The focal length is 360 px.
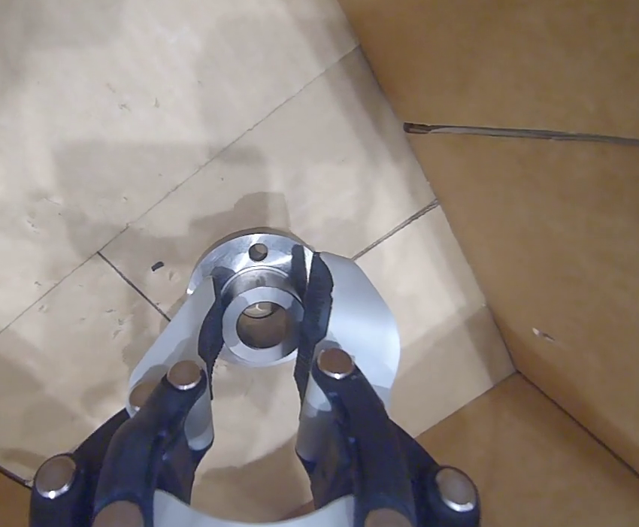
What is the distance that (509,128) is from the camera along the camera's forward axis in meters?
0.090

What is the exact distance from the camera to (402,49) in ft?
0.340

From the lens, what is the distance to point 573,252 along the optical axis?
0.322 feet

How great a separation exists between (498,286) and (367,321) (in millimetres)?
75

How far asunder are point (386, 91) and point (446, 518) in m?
0.119

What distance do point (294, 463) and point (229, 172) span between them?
0.473ft

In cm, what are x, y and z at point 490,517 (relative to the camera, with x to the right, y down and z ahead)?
(7.2, 10.6, 15.0)

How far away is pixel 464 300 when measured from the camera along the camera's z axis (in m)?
0.169

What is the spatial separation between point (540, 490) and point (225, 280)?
0.503 feet

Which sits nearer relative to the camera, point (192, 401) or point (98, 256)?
point (192, 401)

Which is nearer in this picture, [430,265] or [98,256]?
[98,256]

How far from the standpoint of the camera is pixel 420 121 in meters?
0.121

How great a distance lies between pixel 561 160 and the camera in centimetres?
8.2

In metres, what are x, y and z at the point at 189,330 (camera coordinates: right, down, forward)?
(-0.036, 0.018, 0.095)

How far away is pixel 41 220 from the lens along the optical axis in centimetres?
10.5

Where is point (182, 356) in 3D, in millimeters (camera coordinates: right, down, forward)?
(-35, 24, 87)

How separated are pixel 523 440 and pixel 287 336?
4.88 inches

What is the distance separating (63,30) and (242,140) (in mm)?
58

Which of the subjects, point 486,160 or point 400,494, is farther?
point 486,160

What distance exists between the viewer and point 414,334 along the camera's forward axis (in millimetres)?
166

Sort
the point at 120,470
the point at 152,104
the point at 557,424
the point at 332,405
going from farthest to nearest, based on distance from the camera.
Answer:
the point at 557,424 → the point at 152,104 → the point at 332,405 → the point at 120,470

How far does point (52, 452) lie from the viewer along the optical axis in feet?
0.448

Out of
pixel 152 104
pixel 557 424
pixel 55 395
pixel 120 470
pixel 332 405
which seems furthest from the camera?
pixel 557 424
